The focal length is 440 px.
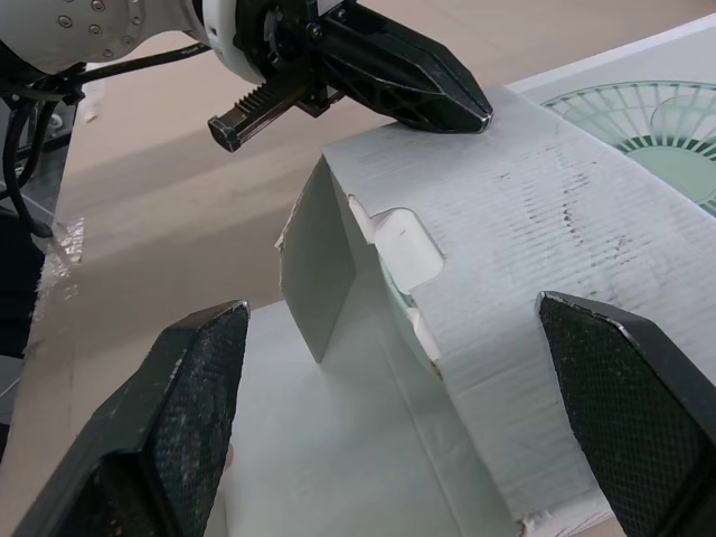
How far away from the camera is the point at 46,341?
248 mm

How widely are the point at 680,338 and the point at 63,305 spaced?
1.005 ft

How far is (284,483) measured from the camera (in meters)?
0.17

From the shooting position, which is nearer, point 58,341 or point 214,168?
point 58,341

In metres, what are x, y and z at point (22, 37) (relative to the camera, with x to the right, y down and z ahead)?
(-0.152, -0.105, 0.192)

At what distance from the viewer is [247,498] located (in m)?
0.17

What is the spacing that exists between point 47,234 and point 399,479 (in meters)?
0.30

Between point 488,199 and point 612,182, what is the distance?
36 millimetres

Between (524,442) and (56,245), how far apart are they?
33.5 cm

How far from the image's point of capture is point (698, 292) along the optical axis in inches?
4.01

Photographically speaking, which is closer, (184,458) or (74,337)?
(184,458)

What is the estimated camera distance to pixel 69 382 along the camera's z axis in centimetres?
22.8

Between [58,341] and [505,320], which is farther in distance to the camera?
[58,341]

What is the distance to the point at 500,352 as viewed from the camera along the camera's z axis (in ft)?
0.34

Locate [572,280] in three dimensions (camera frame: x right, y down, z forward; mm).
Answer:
(53, 2, 110)

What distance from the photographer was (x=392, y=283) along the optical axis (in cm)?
12.6

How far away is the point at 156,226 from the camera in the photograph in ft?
0.98

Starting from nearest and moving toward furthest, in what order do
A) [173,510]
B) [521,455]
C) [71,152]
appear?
[173,510]
[521,455]
[71,152]

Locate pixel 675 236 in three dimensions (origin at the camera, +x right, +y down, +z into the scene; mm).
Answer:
(81, -9, 112)

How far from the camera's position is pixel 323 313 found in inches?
8.17

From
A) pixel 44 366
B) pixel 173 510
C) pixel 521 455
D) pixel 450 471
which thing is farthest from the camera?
pixel 44 366

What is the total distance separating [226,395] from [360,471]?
0.11 meters

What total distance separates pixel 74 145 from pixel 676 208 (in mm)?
453
